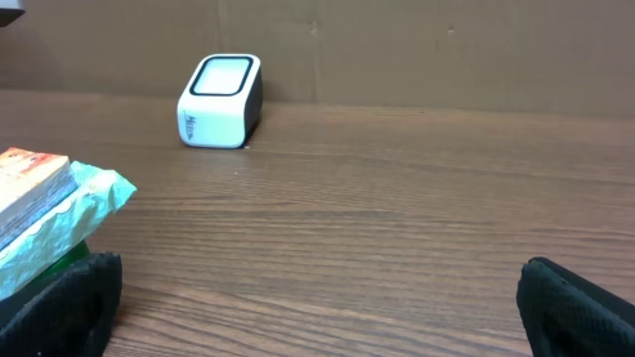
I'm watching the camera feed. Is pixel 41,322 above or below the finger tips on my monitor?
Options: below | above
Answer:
below
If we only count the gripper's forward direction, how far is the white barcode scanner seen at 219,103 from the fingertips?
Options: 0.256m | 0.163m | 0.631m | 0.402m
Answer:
0.402m
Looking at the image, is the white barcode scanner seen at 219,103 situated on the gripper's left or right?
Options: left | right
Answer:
left
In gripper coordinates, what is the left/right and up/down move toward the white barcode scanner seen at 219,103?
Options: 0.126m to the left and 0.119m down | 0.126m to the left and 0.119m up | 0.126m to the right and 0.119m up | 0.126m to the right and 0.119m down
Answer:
0.126m to the left and 0.119m down
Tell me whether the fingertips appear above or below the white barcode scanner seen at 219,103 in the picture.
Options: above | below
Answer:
below
